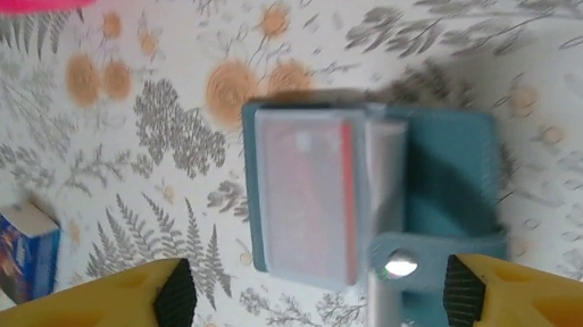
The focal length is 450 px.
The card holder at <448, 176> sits 9.6 centimetres from the gripper's fingertips.
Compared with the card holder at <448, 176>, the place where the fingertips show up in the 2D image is lower.
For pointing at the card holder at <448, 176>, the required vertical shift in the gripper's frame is down.
